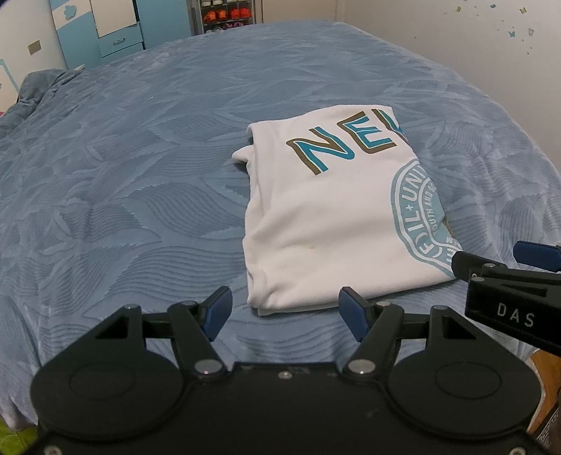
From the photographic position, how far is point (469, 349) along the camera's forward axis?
57 millimetres

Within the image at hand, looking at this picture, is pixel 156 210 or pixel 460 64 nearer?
pixel 156 210

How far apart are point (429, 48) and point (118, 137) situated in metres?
1.753

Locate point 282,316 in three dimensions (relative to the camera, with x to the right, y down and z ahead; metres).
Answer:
(-0.006, 0.092, 0.265)

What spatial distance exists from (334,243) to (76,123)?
2.741 feet

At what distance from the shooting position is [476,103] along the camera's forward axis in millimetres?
531

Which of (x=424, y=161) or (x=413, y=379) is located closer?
(x=413, y=379)

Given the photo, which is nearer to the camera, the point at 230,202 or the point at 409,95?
the point at 230,202

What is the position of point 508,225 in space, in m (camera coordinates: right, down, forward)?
(0.371, -0.006, 0.321)

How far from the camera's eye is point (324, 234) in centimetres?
31.4

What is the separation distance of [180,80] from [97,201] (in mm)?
485

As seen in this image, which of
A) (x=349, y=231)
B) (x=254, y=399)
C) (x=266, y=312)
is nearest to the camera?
(x=254, y=399)

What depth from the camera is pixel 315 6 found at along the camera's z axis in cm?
183.5

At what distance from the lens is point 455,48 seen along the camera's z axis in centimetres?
99.5

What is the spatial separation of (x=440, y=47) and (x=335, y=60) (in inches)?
42.05

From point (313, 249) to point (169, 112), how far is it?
0.485m

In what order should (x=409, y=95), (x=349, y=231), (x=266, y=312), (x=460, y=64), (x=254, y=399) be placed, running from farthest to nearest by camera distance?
1. (x=460, y=64)
2. (x=409, y=95)
3. (x=349, y=231)
4. (x=266, y=312)
5. (x=254, y=399)

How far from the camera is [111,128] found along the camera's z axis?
0.517 m

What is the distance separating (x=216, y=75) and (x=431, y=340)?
0.795 m

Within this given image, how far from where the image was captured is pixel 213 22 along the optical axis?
1.659m

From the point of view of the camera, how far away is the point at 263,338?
0.821 ft

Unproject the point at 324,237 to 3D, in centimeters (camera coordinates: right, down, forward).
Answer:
(4.4, 1.0, 31.2)

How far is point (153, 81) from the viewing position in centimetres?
67.3
